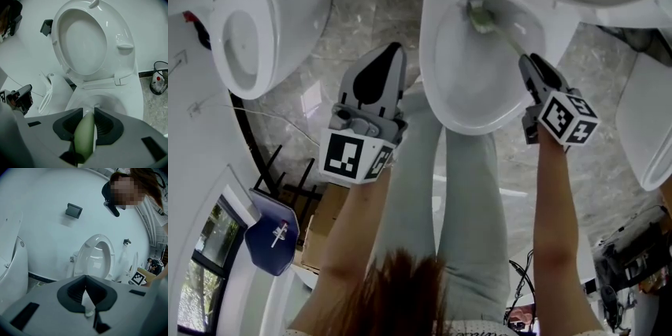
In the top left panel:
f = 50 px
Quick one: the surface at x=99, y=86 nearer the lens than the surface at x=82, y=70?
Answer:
Yes.
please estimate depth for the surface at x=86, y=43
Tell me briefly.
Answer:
I'd estimate 19.2 centimetres.
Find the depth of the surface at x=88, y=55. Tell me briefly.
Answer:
I'd say 22.2 centimetres.
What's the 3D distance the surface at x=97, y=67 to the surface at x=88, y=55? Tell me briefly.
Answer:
They're about 7.3 centimetres apart.
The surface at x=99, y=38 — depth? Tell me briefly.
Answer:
It's roughly 14.8 centimetres from the lens.
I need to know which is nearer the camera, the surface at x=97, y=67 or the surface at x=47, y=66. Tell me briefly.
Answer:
That's the surface at x=97, y=67.
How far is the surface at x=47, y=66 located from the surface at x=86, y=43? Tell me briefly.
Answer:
About 114.2 centimetres, straight-line.
